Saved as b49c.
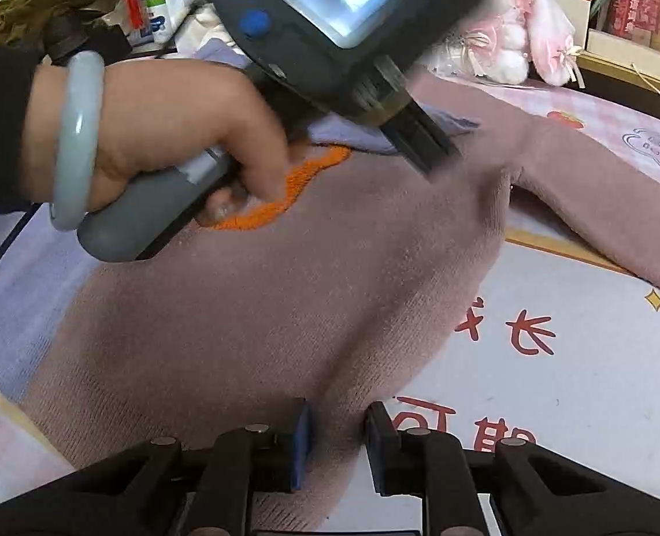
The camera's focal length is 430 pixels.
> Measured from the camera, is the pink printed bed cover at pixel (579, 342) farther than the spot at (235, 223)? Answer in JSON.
{"estimate": false}
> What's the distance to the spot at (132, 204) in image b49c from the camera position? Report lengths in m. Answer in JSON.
{"estimate_m": 0.133}
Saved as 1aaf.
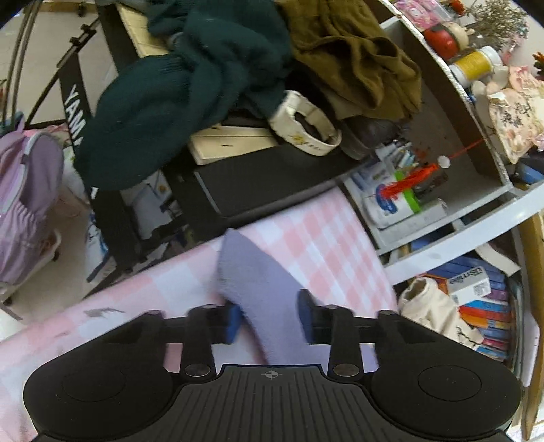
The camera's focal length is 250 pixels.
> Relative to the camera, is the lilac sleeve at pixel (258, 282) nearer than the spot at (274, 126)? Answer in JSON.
{"estimate": true}
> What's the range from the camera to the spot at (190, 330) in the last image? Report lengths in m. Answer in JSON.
{"estimate_m": 0.079}
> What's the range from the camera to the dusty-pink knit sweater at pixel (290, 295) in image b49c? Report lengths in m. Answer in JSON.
{"estimate_m": 0.199}
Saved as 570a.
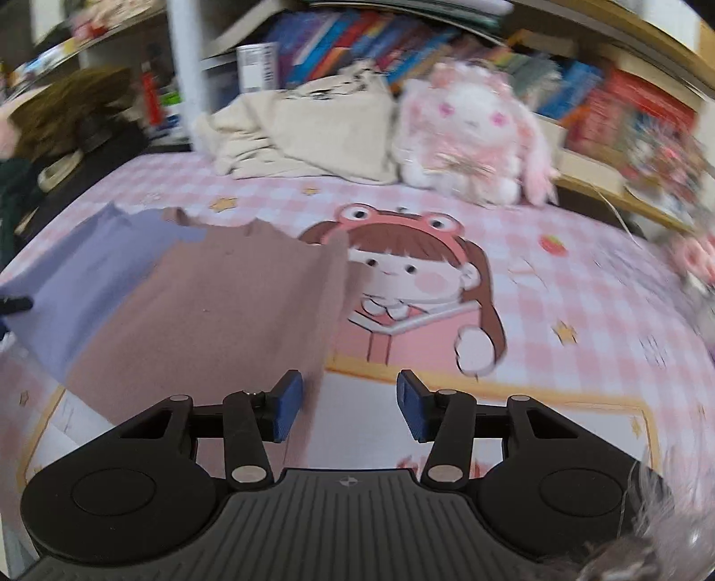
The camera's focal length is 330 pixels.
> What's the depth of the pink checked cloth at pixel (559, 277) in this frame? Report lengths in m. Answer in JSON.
{"estimate_m": 0.288}
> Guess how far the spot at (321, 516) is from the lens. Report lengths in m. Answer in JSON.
{"estimate_m": 0.046}
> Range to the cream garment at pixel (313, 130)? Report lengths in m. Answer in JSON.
{"estimate_m": 0.408}
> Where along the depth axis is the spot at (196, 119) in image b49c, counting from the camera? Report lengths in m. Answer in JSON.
{"estimate_m": 0.119}
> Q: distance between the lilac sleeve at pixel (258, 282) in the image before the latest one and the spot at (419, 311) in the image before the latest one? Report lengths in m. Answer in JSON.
{"estimate_m": 0.327}
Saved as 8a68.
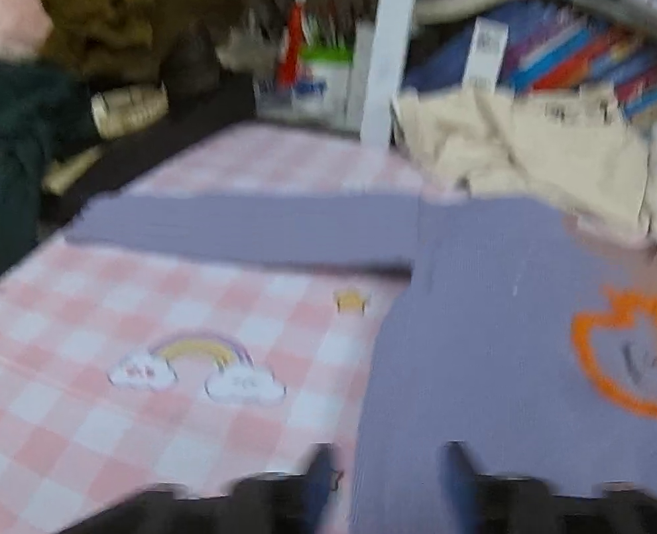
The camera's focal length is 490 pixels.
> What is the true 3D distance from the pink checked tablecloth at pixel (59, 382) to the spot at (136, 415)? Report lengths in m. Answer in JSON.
{"estimate_m": 0.056}
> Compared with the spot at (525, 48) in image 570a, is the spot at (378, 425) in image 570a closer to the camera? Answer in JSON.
{"estimate": true}
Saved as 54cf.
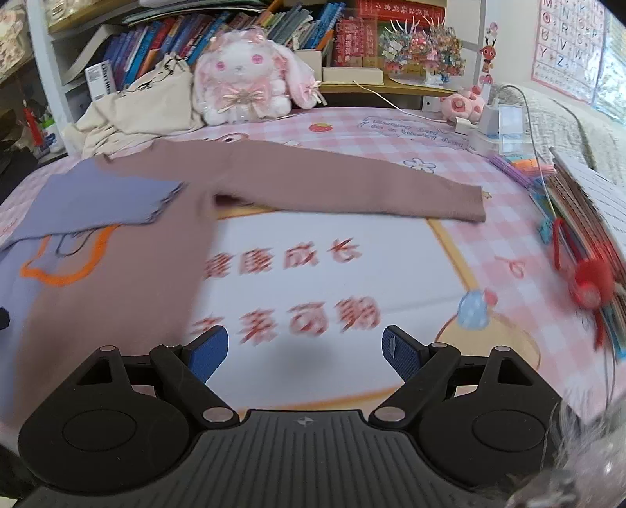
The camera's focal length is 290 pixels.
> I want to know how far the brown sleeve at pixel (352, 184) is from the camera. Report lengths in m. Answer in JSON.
{"estimate_m": 0.295}
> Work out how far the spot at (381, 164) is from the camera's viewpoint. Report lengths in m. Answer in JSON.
{"estimate_m": 0.320}
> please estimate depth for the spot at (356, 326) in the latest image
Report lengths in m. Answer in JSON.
{"estimate_m": 0.189}
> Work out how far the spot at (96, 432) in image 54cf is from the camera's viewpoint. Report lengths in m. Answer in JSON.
{"estimate_m": 0.041}
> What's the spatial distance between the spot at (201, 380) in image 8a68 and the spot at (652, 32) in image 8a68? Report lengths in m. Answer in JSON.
{"estimate_m": 0.610}
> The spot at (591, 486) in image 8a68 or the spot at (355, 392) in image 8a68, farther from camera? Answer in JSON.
{"estimate": "spot at (355, 392) in image 8a68"}
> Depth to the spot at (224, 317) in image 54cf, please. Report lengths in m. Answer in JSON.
{"estimate_m": 0.197}
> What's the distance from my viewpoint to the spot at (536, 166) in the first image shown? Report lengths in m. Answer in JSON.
{"estimate_m": 0.258}
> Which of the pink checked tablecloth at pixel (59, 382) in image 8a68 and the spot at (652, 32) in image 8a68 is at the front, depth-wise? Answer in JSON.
{"estimate": "pink checked tablecloth at pixel (59, 382) in image 8a68"}
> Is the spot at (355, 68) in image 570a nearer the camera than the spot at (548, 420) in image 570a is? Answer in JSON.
{"estimate": false}
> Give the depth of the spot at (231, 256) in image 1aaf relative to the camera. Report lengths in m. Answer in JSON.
{"estimate_m": 0.162}
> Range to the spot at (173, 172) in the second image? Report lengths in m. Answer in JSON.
{"estimate_m": 0.185}
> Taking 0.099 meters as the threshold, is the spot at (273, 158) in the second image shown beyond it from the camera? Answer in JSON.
{"estimate": true}
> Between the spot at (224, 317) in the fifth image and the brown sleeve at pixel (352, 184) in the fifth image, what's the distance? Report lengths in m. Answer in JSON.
{"estimate_m": 0.187}
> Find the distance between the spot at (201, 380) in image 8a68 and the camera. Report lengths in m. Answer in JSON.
{"estimate_m": 0.259}
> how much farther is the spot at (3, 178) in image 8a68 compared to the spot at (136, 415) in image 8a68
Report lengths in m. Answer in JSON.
{"estimate_m": 0.197}
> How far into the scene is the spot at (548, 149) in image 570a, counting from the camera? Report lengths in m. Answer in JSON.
{"estimate_m": 0.326}
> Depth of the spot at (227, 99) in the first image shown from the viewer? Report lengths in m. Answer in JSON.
{"estimate_m": 0.121}
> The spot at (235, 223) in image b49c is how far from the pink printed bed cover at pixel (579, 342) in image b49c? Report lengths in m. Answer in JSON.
{"estimate_m": 0.190}
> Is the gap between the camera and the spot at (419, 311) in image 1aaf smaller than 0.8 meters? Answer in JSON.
{"estimate": true}
